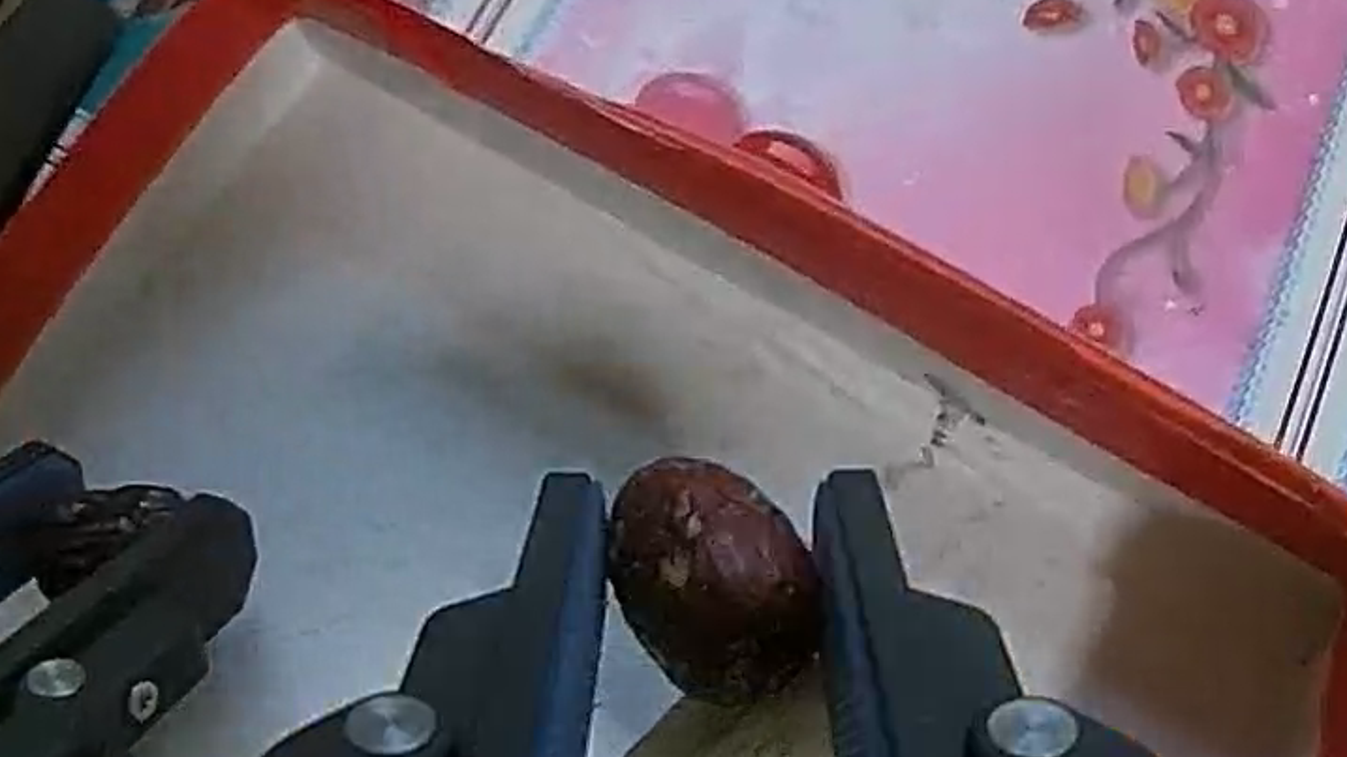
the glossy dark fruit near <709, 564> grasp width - 1.9cm
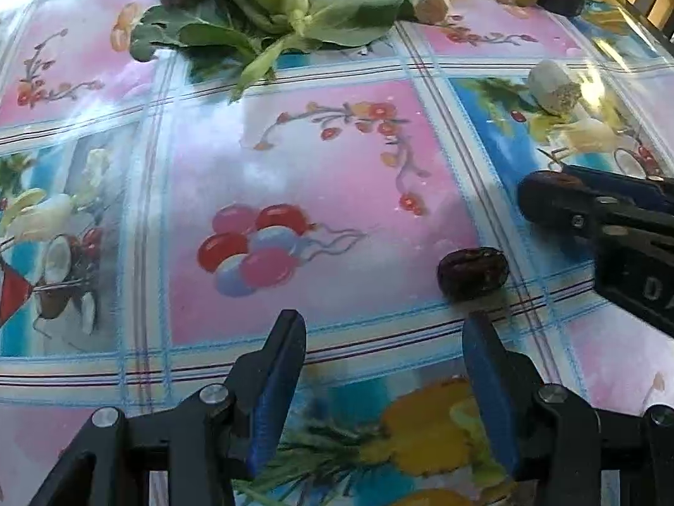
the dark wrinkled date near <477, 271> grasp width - 1.6cm
